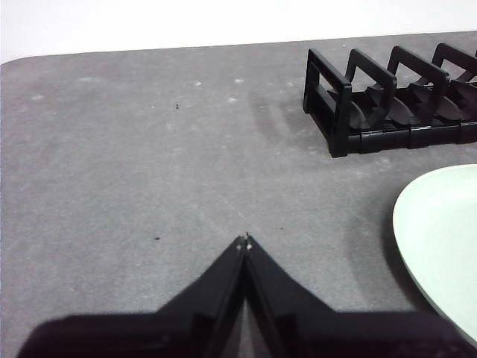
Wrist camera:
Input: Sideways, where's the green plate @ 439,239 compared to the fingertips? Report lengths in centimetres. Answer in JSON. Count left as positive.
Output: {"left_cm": -15.0}
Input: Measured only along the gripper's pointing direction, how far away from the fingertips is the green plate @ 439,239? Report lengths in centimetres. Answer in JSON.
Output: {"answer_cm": 11.4}
